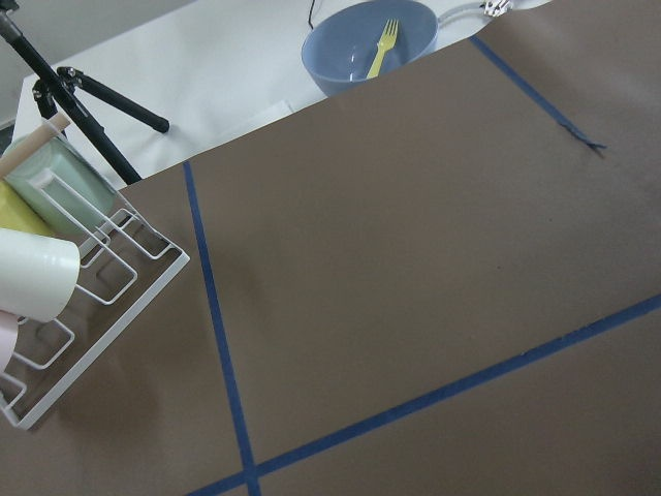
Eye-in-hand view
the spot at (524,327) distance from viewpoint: 38.7 cm.
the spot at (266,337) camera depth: 44.2 cm.
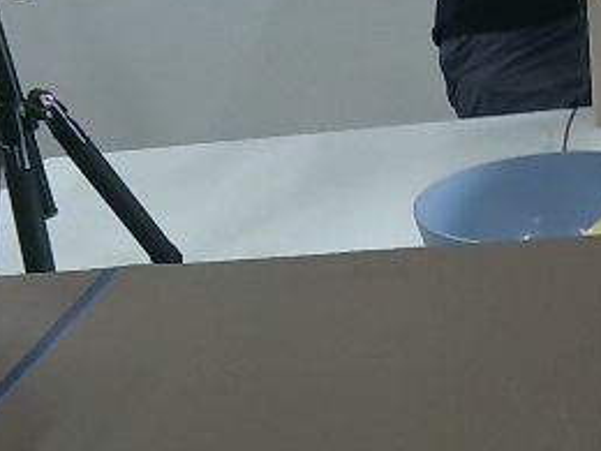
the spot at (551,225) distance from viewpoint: 82.7 cm.
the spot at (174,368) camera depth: 58.2 cm.
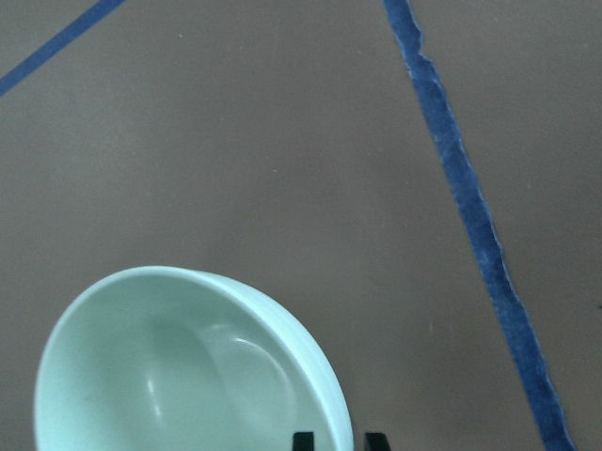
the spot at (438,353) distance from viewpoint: 16.7 cm.
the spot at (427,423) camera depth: 17.0 cm.
